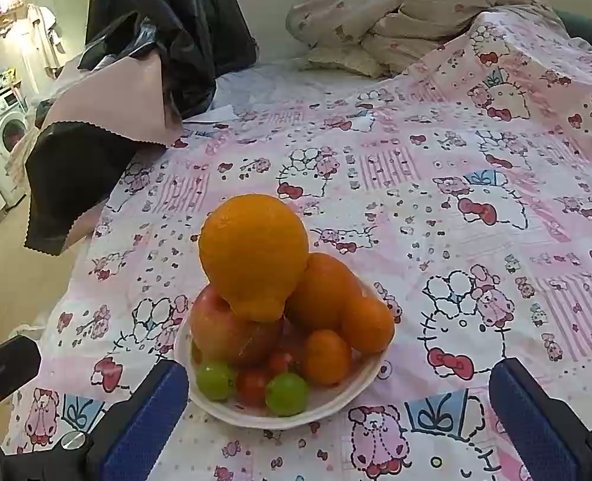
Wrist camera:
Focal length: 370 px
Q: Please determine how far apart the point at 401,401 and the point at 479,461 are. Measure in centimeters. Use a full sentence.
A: distance from the point at 401,401 to the point at 479,461 is roughly 8.2 cm
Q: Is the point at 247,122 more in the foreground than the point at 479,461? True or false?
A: False
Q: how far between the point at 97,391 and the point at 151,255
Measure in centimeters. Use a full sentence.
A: Measured in 3D, the distance from the point at 97,391 to the point at 151,255 is 21.0 cm.
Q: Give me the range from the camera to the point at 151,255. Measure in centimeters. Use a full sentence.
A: The point at 151,255 is at a depth of 47.1 cm.
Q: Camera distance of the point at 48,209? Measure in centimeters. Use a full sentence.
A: The point at 48,209 sits 53.9 cm from the camera.
